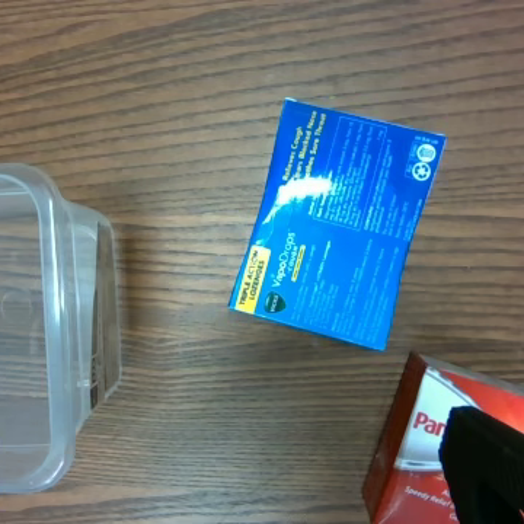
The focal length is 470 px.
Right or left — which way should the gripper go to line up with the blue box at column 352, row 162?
right
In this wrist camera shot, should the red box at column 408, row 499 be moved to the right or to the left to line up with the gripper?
left
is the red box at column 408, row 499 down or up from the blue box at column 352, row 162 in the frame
down
